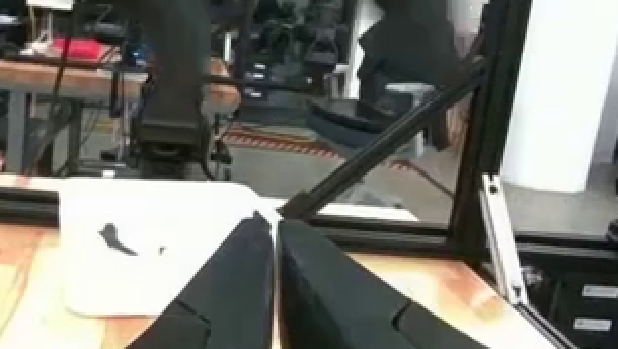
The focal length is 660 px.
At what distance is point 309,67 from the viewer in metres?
2.807

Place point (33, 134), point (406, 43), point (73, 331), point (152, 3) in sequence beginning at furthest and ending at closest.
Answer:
point (33, 134) → point (73, 331) → point (406, 43) → point (152, 3)

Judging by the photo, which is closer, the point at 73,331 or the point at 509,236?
the point at 73,331

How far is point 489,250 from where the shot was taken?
799mm

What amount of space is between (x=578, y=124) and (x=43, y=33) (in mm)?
3541

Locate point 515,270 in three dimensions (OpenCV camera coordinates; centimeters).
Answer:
(21.6, 10.1, 74.4)

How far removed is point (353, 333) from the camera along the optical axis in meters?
0.070

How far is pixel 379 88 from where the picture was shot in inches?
130.39

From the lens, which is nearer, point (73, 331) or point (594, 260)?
point (73, 331)

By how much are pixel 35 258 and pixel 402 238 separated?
423 millimetres

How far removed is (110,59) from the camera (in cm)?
196.1

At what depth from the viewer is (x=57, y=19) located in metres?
2.082

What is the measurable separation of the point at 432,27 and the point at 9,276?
0.535 m

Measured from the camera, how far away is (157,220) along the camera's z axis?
647 millimetres

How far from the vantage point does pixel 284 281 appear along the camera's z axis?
9.1 centimetres

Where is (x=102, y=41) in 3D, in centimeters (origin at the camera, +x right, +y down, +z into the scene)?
(-68.0, -43.6, 206.8)

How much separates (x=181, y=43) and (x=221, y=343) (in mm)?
84

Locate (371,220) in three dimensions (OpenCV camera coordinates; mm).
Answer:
(75, 56, 849)

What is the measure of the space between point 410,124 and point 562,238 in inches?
10.80

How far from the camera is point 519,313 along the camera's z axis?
0.696 m

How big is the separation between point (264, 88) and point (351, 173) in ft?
6.680

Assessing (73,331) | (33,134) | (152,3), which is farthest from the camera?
(33,134)

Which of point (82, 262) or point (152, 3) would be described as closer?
point (152, 3)
